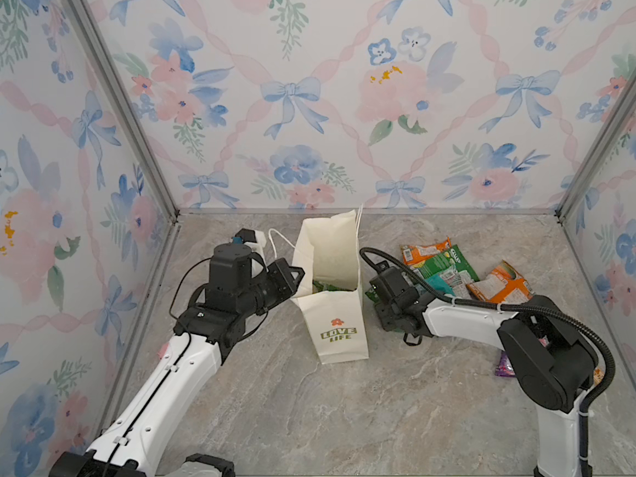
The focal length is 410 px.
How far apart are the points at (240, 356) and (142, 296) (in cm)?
36.1
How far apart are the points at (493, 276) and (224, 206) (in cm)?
80.1
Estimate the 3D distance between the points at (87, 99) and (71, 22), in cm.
14.4
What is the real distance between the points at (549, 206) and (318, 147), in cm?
73.4
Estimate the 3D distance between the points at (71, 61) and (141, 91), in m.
0.163
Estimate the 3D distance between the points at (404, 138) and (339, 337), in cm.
55.5
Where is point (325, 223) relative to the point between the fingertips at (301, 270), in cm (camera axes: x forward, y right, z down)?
6.3, 4.5, -9.6
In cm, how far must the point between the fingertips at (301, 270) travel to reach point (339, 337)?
16.6
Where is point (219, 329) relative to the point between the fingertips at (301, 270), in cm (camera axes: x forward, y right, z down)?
-24.3, -8.7, 7.1
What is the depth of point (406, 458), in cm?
80.7
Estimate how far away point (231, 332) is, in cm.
57.6
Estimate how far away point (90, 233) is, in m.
0.876
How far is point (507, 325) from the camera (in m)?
0.545
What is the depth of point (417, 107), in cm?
102.2
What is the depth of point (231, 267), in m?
0.588
